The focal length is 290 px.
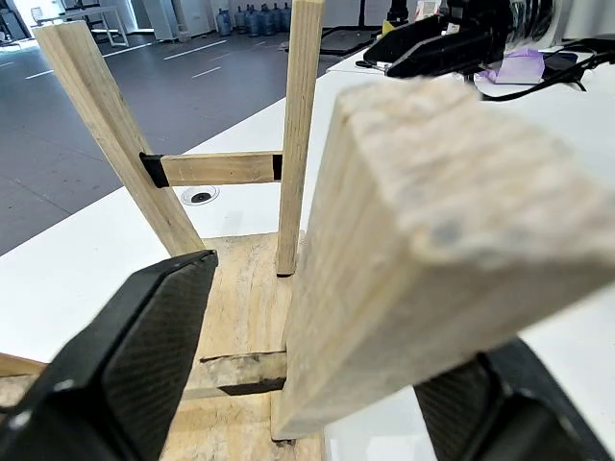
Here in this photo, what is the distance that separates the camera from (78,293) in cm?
31.9

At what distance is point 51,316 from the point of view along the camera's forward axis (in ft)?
0.979

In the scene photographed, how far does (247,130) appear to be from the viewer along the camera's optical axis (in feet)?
2.013

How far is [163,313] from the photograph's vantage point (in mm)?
66

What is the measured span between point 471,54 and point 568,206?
0.290m

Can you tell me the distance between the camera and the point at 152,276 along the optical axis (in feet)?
0.227

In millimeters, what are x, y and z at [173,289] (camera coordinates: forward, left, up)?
(71, 33, -11)

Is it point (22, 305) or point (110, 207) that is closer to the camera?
point (22, 305)

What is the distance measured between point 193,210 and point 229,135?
9.77 inches

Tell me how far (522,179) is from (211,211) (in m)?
0.411

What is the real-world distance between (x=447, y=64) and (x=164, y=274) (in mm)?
293

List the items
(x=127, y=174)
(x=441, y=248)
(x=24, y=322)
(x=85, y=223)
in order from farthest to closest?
(x=85, y=223) > (x=24, y=322) > (x=127, y=174) > (x=441, y=248)

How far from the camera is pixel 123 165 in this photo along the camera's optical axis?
0.192 metres

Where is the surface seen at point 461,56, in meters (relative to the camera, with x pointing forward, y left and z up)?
(0.254, -0.134, 0.166)

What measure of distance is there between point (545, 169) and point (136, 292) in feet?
0.265

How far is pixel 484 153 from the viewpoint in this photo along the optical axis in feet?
0.162

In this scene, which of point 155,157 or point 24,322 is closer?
point 155,157

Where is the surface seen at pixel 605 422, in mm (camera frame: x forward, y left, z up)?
(207, -218, -129)

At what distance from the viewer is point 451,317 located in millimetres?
49

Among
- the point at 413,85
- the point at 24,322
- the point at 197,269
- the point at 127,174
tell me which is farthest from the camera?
the point at 24,322

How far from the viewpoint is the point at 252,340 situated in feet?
0.807

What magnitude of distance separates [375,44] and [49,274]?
437mm

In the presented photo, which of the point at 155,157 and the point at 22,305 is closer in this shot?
the point at 155,157
